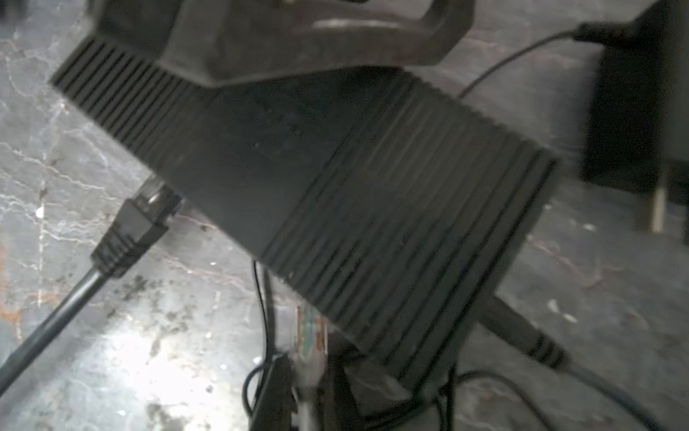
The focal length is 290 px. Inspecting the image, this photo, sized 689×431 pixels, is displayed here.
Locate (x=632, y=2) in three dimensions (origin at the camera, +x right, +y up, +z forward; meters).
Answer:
(0.104, 0.073, 0.118)

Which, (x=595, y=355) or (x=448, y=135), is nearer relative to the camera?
(x=448, y=135)

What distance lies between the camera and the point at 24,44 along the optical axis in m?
0.118

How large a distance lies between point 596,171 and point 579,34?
0.043m

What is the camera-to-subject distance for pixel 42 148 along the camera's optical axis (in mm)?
112

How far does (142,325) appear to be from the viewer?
104mm

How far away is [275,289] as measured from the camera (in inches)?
4.15

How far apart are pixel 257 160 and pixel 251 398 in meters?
0.078

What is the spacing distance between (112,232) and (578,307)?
0.504 ft

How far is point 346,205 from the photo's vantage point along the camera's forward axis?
0.075 metres

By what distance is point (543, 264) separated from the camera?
107 millimetres

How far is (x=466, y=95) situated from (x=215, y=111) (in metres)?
0.090

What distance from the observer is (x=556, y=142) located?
11.2 centimetres

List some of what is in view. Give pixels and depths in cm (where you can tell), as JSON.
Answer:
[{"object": "black power adapter", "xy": [673, 102]}, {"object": "switch", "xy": [340, 197], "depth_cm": 7.6}]

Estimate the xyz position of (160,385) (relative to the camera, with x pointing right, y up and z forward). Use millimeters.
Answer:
(-68, -58, 102)

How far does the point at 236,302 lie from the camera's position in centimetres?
10.5

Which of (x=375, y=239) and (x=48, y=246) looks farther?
(x=48, y=246)
